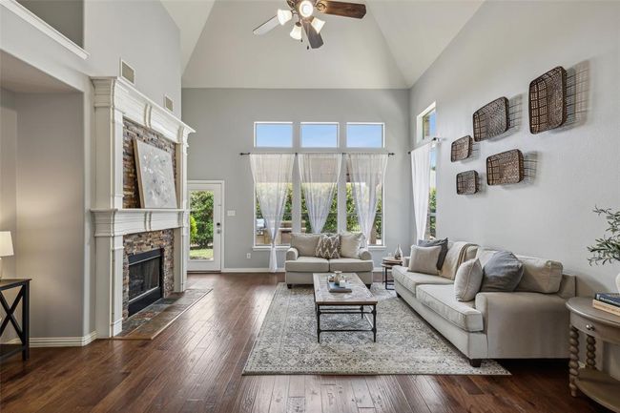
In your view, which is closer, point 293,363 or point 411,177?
point 293,363

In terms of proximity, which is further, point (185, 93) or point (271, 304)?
point (185, 93)

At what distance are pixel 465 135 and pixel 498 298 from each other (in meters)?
2.75

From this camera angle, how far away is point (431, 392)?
2412mm

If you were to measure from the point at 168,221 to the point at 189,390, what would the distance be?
114 inches

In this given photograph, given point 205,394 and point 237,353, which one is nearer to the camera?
point 205,394

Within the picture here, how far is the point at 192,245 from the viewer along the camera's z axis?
23.5ft

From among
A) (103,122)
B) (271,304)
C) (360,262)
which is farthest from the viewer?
(360,262)

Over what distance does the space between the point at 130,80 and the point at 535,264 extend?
4.84 m

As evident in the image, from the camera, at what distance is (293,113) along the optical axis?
7.15 m

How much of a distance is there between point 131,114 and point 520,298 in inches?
176

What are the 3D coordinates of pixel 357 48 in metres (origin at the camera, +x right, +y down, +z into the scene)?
(0.94, -3.17, 6.50)

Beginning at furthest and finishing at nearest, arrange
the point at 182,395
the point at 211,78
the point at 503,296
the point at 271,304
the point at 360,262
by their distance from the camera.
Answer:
the point at 211,78, the point at 360,262, the point at 271,304, the point at 503,296, the point at 182,395

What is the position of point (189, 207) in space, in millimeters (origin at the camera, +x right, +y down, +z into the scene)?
(-2588, 20, 6977)

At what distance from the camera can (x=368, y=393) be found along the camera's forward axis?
2398mm

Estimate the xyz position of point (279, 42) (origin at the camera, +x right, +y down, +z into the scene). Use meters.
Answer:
(-0.61, -3.25, 6.44)

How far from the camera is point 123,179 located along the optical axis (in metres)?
3.83

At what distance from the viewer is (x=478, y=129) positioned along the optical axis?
427 centimetres

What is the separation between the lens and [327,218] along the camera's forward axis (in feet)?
23.5

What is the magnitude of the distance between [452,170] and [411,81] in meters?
2.73

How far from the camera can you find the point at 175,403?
2.28 metres

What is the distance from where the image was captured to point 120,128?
11.8 feet

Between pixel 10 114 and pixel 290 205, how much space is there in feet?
15.7
